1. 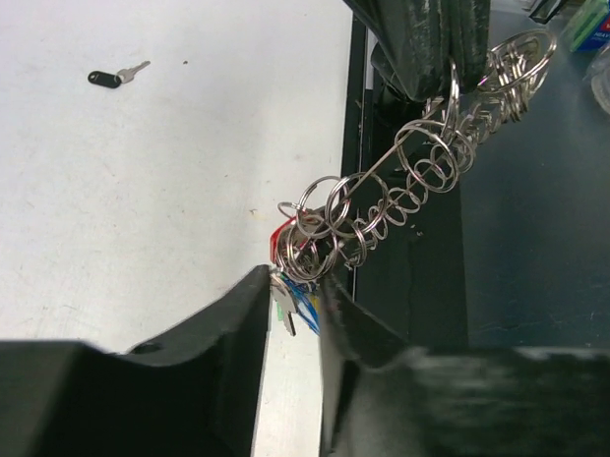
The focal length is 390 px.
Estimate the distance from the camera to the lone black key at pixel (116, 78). ~54.5 cm.
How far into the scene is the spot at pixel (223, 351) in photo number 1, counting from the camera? ~7.5 cm.
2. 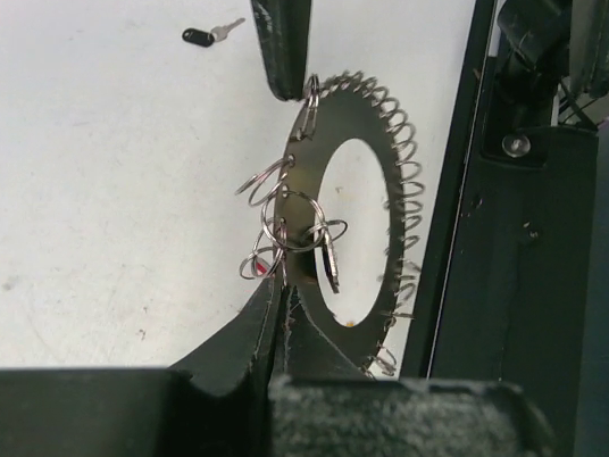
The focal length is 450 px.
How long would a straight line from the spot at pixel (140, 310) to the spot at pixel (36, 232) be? ~16.8 cm.
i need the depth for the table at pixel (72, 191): ~53.3 cm.
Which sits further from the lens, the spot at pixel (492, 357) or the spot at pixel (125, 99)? The spot at pixel (125, 99).
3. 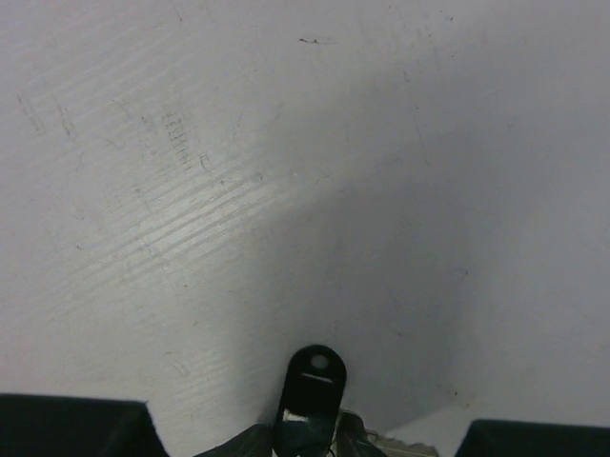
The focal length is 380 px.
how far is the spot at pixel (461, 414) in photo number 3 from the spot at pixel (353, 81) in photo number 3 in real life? ~12.6 cm.
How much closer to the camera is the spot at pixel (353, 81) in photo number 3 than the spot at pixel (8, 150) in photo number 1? 38.4 cm.
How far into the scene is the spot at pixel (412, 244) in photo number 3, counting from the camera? ~12.3 cm.
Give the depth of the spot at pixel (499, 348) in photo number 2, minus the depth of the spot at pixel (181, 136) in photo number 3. 31.8 cm.
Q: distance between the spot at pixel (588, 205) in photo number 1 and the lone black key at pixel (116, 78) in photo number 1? ~67.8 cm.
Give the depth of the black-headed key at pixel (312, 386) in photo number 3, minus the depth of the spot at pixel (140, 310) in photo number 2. -34.3 cm.
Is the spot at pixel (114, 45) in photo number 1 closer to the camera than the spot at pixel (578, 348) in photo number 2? No.
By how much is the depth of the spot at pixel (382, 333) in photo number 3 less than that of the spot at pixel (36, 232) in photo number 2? 38.5 cm.
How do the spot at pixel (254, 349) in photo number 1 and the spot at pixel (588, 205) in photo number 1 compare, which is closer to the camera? The spot at pixel (254, 349) in photo number 1.
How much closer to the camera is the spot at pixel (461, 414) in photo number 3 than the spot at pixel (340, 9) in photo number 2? 46.0 cm.
